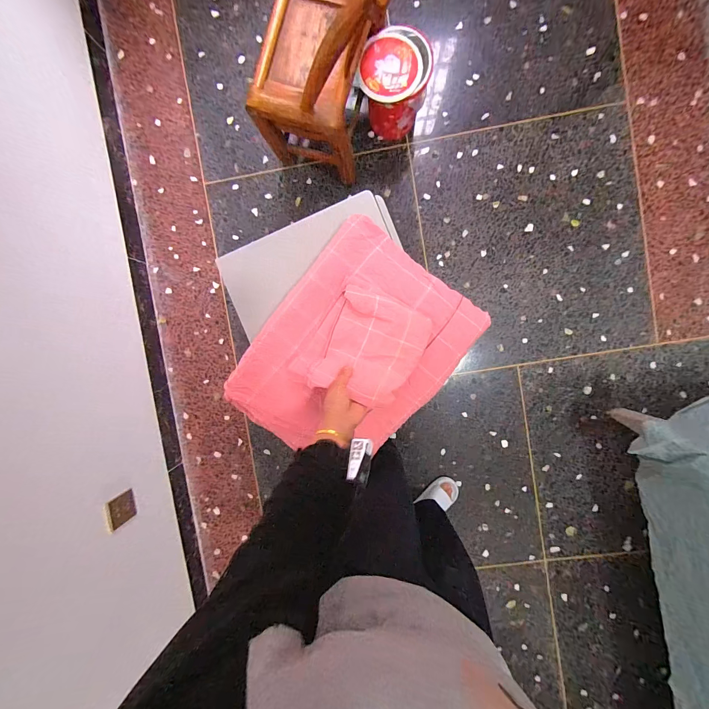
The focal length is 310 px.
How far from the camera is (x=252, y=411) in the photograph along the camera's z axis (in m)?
0.688

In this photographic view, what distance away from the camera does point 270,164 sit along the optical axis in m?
1.112

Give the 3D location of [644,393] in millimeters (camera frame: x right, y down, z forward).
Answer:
(998, 133, 1067)

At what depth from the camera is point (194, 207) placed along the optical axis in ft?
3.708

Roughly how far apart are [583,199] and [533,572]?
1.334 meters

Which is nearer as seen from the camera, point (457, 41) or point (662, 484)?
point (662, 484)

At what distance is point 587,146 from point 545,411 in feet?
2.957

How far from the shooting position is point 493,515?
1137 millimetres

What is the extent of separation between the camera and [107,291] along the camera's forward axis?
93.3cm

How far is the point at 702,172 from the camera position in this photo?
3.308 ft

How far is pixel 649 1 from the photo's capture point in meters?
0.978

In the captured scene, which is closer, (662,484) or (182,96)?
(662,484)

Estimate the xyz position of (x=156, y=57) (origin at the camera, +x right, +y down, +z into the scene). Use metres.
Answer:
(-0.701, -1.048, 1.097)

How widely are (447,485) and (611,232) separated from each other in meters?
1.037

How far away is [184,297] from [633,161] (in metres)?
1.607

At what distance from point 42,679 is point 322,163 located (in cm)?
160.7

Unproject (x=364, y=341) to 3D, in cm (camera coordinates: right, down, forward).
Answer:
(2.1, -2.6, 60.9)

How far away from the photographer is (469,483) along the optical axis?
3.712ft

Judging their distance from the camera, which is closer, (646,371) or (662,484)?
(662,484)

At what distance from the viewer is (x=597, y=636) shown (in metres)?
1.129

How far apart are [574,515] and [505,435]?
0.378m
